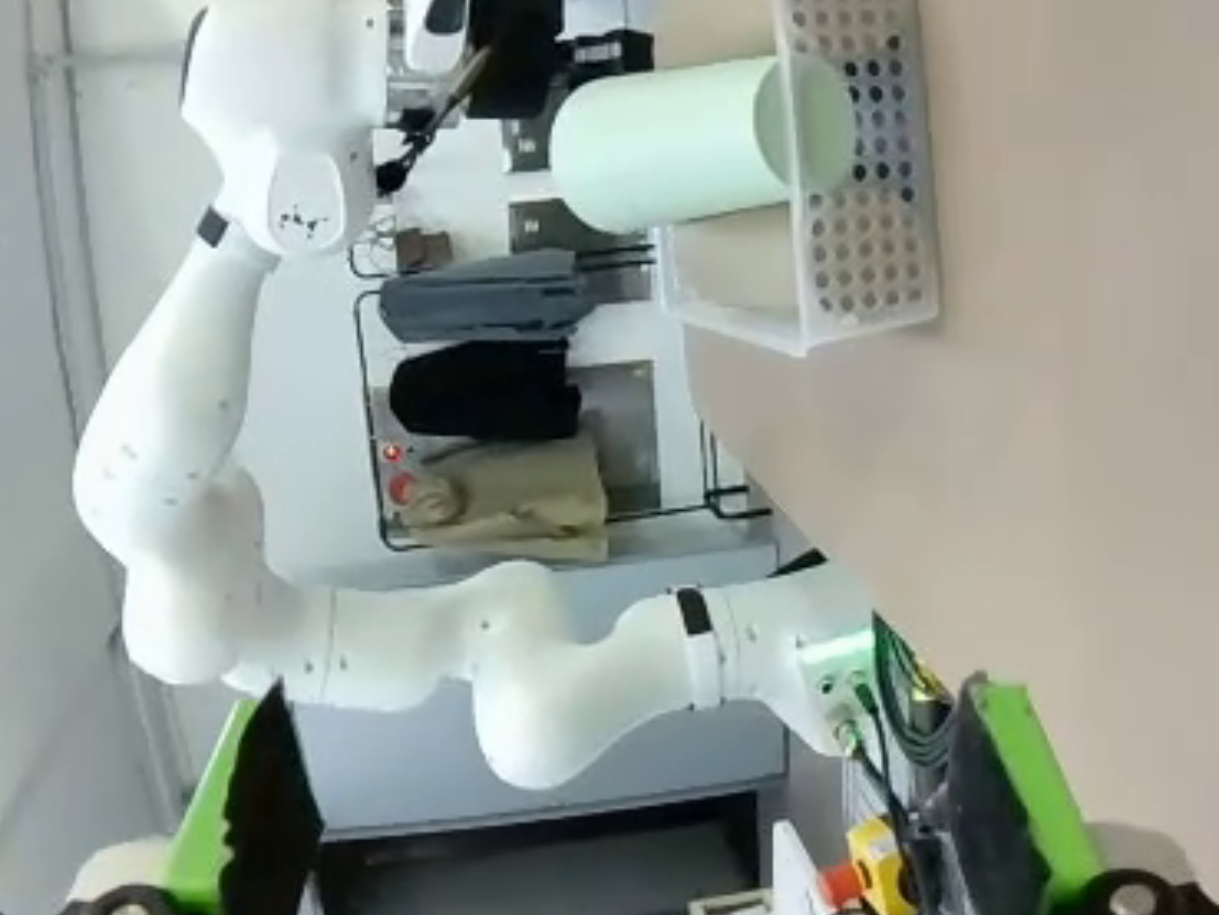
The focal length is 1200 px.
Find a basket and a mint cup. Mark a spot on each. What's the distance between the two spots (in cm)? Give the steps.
Basket: pixel (870, 123), depth: about 53.1 cm
Mint cup: pixel (688, 140), depth: about 54.8 cm
Offset across the image: about 8.2 cm
Depth offset = 54.8 - 53.1 = 1.7 cm
Total distance = sqrt(offset across the image^2 + depth offset^2) = sqrt(8.2^2 + 1.7^2) = 8.4 cm
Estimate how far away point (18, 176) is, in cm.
351.7
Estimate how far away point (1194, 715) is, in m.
0.361
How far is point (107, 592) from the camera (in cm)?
414.9
